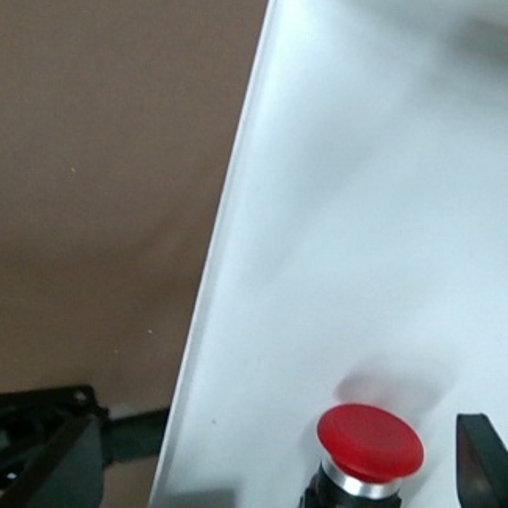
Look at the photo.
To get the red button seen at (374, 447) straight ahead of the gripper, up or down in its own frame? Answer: You'd move down.
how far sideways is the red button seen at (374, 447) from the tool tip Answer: 3.1 centimetres right, more or less.
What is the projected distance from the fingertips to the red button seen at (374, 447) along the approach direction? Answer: Approximately 3.9 centimetres.
